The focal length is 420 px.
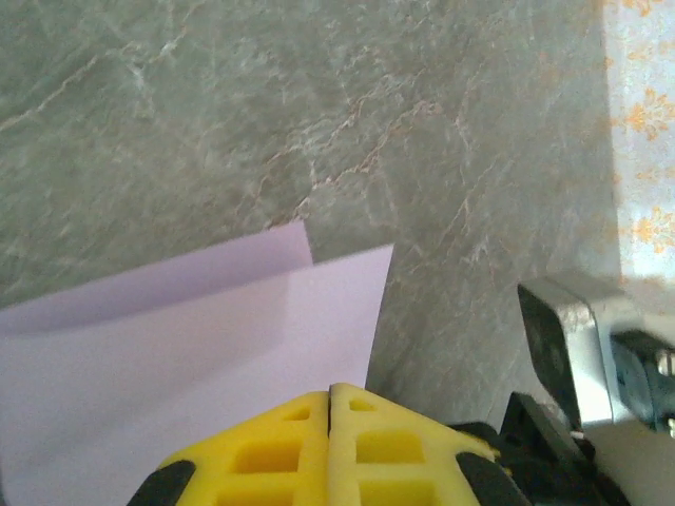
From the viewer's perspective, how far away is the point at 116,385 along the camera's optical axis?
10.3 centimetres

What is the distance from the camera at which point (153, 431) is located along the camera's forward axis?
11.0 cm

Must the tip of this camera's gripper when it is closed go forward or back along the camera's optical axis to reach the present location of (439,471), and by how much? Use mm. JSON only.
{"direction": "back", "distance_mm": 35}

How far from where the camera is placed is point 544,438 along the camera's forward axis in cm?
15.6

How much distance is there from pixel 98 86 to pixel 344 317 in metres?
0.109

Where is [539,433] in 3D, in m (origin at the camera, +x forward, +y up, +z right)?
(0.160, -0.070, 0.080)

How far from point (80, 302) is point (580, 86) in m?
0.458

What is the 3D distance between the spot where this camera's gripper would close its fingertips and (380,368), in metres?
0.088

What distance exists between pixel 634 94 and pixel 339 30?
0.504 meters

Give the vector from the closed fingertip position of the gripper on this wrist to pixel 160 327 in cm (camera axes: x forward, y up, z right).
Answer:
(1.8, 1.5, -4.7)

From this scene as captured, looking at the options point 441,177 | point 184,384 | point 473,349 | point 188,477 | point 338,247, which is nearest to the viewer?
point 188,477

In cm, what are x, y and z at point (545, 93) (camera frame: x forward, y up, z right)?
(32.9, 12.8, 17.0)

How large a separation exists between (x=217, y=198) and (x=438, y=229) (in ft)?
0.408

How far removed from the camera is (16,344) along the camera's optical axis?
0.089 meters

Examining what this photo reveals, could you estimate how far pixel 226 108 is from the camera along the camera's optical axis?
125 mm

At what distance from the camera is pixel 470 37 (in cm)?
23.8

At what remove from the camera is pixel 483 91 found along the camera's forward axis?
249 mm

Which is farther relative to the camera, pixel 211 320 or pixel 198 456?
pixel 211 320

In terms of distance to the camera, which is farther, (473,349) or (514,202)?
(514,202)

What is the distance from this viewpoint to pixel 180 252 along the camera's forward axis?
0.378 feet

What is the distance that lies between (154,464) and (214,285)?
50 mm

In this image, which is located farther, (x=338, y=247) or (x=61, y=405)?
(x=338, y=247)

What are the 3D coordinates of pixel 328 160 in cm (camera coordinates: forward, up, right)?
(15.6, 3.5, -0.1)

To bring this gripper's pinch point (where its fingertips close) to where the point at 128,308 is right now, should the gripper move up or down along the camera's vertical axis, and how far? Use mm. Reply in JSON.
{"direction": "up", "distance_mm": 21}

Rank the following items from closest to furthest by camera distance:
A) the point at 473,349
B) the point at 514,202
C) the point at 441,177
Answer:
the point at 441,177
the point at 473,349
the point at 514,202

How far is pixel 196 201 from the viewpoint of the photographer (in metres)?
0.119

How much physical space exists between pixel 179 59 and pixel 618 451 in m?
0.183
